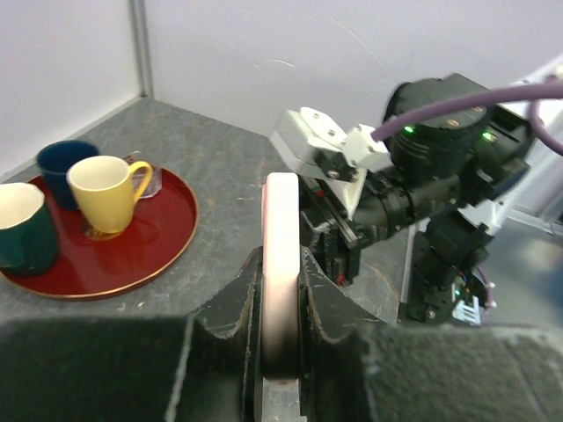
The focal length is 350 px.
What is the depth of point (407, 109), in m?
0.231
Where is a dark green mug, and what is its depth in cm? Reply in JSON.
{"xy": [30, 246], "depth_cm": 43.0}
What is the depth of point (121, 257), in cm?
52.2
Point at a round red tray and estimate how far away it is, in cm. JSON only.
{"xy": [94, 268], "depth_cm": 49.8}
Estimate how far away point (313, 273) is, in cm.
11.1
